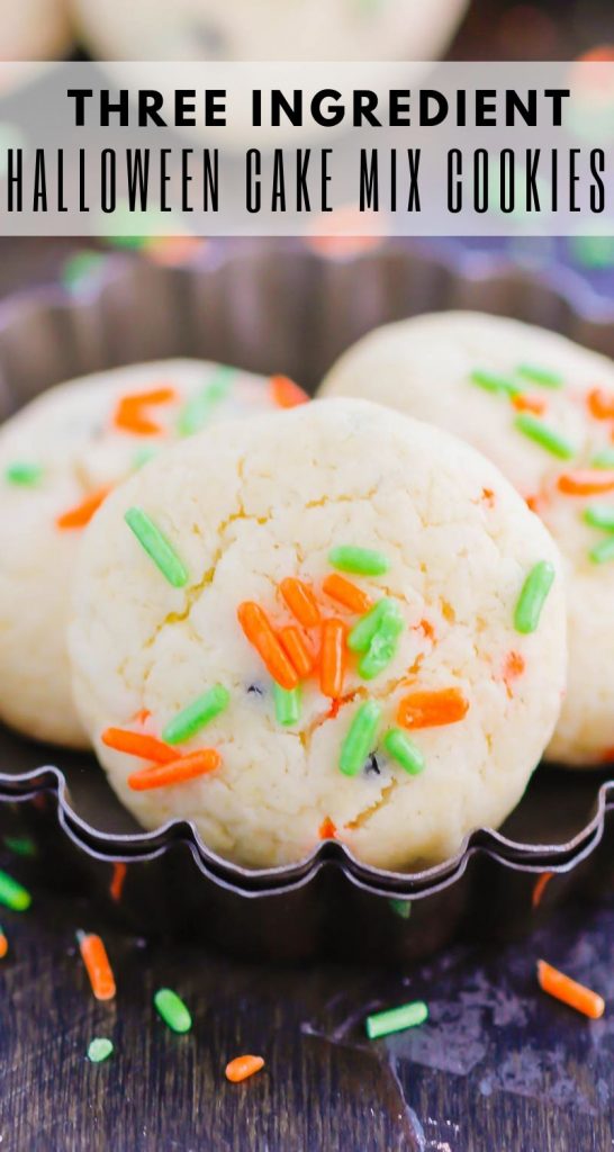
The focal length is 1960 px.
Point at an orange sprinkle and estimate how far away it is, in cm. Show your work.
Location: (175, 771)
Edge pixels: (128, 785), (220, 756)
Apparent size = sqrt((220 - 128)^2 + (785 - 756)^2) = 96 px
True size ≈ 1.1 cm
Depth = focal length * true size / apparent size = 1960 * 1.1 / 96 = 22.5 cm
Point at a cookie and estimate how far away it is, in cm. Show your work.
Location: (319, 639)
Edge pixels: (74, 626), (565, 650)
Apparent size = sqrt((565 - 74)^2 + (650 - 626)^2) = 492 px
True size ≈ 5.4 cm
Depth = focal length * true size / apparent size = 1960 * 5.4 / 492 = 21.5 cm
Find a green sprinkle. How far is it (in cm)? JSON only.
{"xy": [360, 738], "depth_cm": 21.3}
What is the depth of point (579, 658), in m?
0.229
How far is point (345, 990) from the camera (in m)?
0.228
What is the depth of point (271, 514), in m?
0.219
